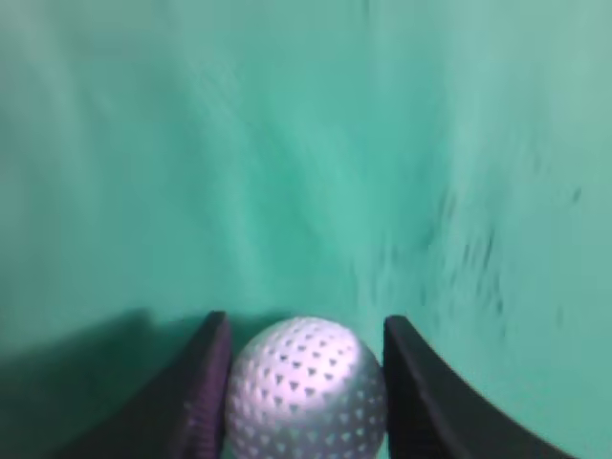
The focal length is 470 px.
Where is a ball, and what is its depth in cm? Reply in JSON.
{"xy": [307, 392], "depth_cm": 10.0}
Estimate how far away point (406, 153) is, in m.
0.16
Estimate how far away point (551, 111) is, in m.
0.16
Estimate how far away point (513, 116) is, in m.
0.16
